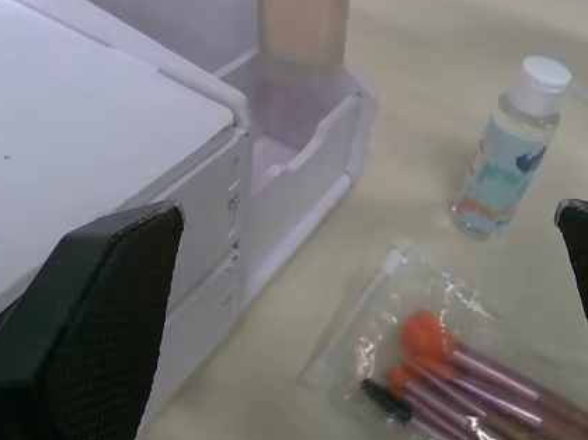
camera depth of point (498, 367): 24.6 centimetres
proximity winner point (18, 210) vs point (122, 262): point (122, 262)
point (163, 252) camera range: 9.4 centimetres
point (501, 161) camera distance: 26.3 centimetres
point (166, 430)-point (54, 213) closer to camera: point (54, 213)
